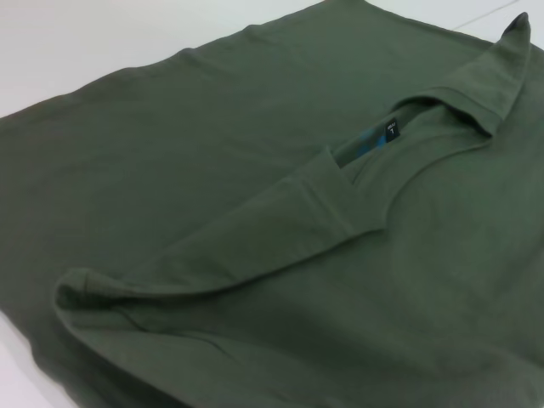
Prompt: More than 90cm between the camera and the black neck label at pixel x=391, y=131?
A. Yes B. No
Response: B. No

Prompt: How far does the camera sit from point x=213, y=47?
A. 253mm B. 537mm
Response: B. 537mm

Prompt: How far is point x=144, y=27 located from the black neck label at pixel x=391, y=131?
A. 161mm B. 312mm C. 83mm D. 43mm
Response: B. 312mm

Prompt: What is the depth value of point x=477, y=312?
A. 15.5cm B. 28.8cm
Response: B. 28.8cm

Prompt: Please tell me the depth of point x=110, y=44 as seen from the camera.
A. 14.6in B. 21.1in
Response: B. 21.1in

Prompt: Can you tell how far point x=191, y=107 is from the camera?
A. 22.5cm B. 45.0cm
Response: B. 45.0cm

